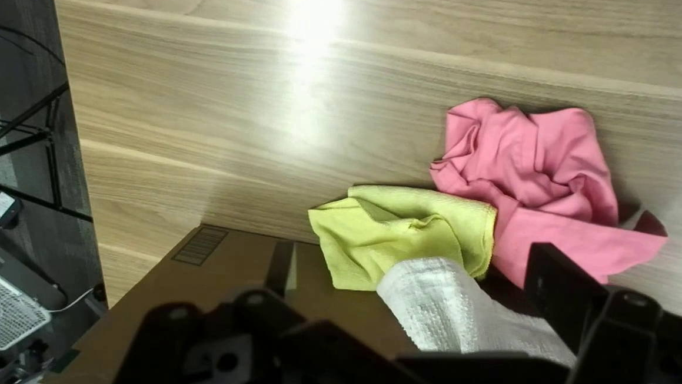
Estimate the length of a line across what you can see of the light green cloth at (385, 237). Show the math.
True span ≈ 18.9 cm
Edge pixels: (319, 237), (492, 237)
Apparent span = 492 − 319 = 173 px
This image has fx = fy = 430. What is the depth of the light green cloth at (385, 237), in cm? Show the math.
Depth = focal length × true span ÷ apparent span = 430 × 18.9 ÷ 173 = 47.0 cm
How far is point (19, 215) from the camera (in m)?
1.751
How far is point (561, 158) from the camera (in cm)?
40.6
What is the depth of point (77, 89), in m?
0.531
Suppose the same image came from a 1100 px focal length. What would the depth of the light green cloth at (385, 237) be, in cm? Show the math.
Depth = focal length × true span ÷ apparent span = 1100 × 18.9 ÷ 173 = 120.2 cm
